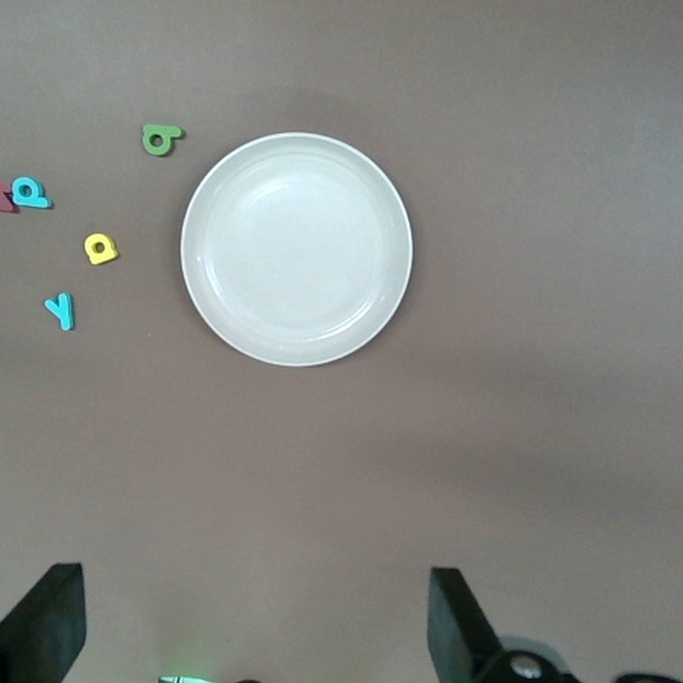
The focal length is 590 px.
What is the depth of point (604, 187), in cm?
49.8
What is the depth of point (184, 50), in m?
0.483
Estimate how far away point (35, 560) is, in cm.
63.8
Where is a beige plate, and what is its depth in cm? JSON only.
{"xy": [299, 151], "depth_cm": 48.8}
